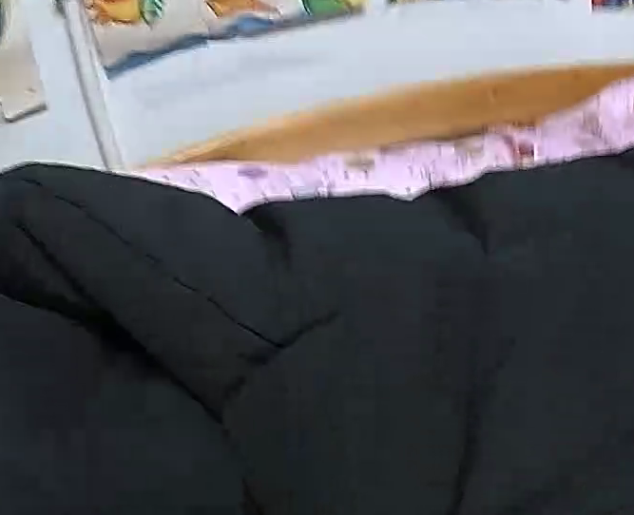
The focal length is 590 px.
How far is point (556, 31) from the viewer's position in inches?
24.41

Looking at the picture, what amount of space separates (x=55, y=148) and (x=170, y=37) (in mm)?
146

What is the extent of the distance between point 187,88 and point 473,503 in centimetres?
51.7

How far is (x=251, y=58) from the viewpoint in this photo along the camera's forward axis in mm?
554

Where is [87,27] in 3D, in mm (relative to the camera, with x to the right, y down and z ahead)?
(-218, -228, 498)

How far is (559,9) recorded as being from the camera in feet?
2.003

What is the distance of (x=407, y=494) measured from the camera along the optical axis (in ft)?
0.370

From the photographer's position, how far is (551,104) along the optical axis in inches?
22.58

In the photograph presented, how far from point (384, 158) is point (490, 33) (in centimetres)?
34.2

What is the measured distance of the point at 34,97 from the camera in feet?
1.663

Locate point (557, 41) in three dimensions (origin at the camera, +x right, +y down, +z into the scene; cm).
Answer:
(25.9, -27.1, 62.5)

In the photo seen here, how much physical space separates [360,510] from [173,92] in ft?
1.662

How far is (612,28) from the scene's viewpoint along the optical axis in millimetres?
633

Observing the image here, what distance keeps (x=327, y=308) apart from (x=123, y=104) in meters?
0.465

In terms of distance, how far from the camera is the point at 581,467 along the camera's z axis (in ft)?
0.351

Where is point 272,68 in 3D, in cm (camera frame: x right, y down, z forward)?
(-5.0, -18.8, 56.4)

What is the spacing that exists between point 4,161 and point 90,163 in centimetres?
9.0

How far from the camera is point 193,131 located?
0.566m
